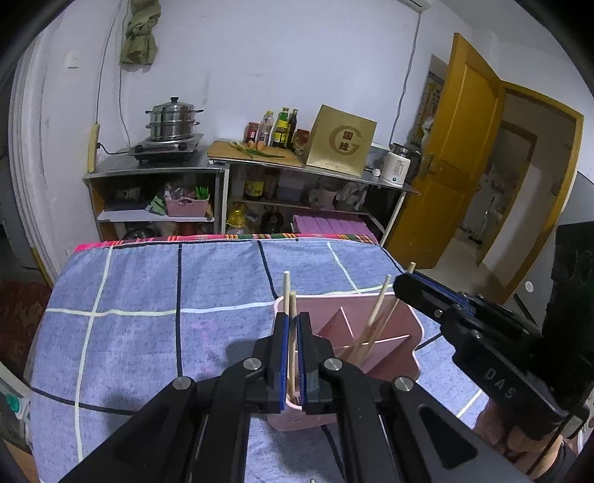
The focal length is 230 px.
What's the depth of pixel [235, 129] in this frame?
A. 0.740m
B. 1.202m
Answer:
B.
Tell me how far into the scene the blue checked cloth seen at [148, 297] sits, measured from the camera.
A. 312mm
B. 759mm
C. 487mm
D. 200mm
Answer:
A.
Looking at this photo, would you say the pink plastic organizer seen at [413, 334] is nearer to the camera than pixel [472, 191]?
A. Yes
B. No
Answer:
A.
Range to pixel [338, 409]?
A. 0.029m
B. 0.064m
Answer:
B.
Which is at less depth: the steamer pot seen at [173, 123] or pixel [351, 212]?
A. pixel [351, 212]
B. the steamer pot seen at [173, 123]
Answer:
B.
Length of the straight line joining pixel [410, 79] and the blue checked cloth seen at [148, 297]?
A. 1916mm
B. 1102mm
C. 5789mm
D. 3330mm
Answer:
A.
